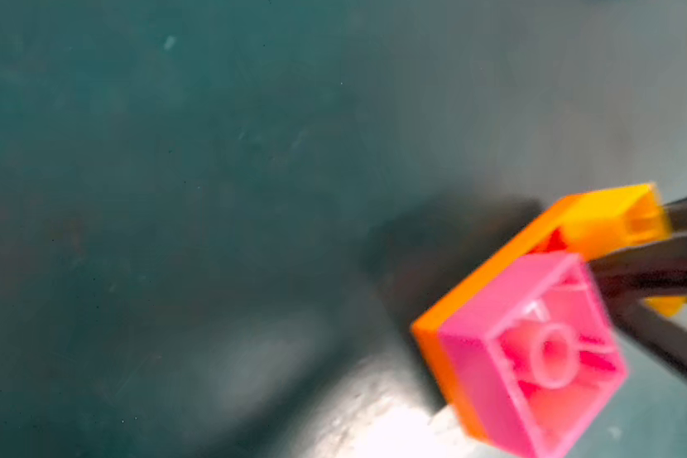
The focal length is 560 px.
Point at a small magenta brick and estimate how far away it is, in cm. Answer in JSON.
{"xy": [528, 340], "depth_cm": 12.2}
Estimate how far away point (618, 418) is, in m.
0.173
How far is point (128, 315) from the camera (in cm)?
10.7
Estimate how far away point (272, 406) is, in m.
0.120
